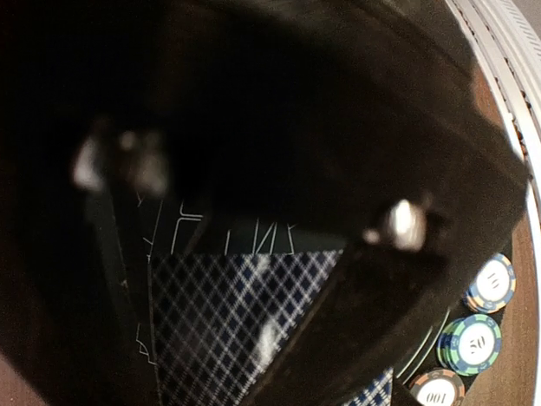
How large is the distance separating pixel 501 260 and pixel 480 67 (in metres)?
0.21

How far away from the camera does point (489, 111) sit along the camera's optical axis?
0.691 ft

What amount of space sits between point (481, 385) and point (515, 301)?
6.6 centimetres

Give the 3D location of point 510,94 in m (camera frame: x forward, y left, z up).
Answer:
(0.212, -0.241, 0.112)

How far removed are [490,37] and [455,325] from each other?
325 millimetres

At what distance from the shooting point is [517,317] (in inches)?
5.88

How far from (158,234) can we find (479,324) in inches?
9.71

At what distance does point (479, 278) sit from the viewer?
15.4 cm

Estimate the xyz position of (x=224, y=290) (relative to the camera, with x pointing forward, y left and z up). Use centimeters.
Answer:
(7.1, 1.2, -2.2)

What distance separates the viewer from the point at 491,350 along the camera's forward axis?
5.31 inches

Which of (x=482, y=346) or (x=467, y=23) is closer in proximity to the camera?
(x=482, y=346)

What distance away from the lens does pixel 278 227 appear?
0.21 m

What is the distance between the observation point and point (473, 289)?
0.15 m

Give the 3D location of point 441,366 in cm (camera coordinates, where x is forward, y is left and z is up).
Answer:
(14.9, -11.3, -10.8)

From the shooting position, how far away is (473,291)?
15.2 cm

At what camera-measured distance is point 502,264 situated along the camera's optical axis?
0.15 m

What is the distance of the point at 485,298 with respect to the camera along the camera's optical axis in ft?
0.49

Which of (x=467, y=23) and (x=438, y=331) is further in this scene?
(x=467, y=23)

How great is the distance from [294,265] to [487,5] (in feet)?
1.48

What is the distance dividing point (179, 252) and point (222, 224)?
0.04 m
